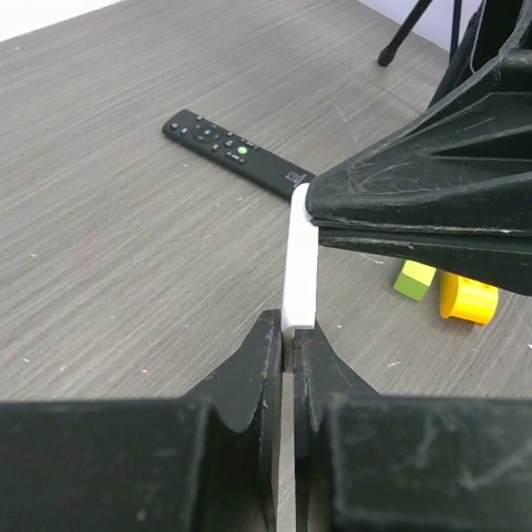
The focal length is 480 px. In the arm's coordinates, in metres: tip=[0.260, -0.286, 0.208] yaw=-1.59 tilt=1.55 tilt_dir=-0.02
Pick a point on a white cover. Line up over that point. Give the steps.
White cover: at (299, 266)
Spot straight below the gripper: (284, 325)
Error right in the picture ≈ 0.000 m
Error up in the picture ≈ 0.000 m
Picture right, in the arm's axes = (cos(yaw), sin(yaw)) = (cos(-1.59), sin(-1.59)) = (-0.019, -1.000)
Picture up, in the arm's axes = (-sin(yaw), cos(yaw)) = (1.000, -0.019)
Move = error right · picture right + error up · picture up = 0.000 · (-0.019, -1.000) + 0.000 · (1.000, -0.019) = (0.000, 0.000) m
Goal = tip + move = (0.260, -0.286) + (0.000, 0.000) = (0.260, -0.286) m
Length of the move = √(0.000² + 0.000²) = 0.000 m
Lined up before moving (within 0.02 m)? 0.000 < 0.02, so yes
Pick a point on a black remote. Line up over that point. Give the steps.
Black remote: at (237, 150)
Spot straight below the gripper: (284, 325)
Error right in the picture ≈ -0.026 m
Error up in the picture ≈ 0.292 m
Picture right, in the arm's axes = (cos(yaw), sin(yaw)) = (cos(-1.59), sin(-1.59)) = (-0.019, -1.000)
Picture up, in the arm's axes = (-sin(yaw), cos(yaw)) = (1.000, -0.019)
Move = error right · picture right + error up · picture up = -0.026 · (-0.019, -1.000) + 0.292 · (1.000, -0.019) = (0.292, 0.020) m
Goal = tip + move = (0.260, -0.286) + (0.292, 0.020) = (0.552, -0.266) m
Length of the move = √(0.292² + 0.020²) = 0.293 m
Lined up before moving (within 0.02 m)? 0.293 ≥ 0.02, so no
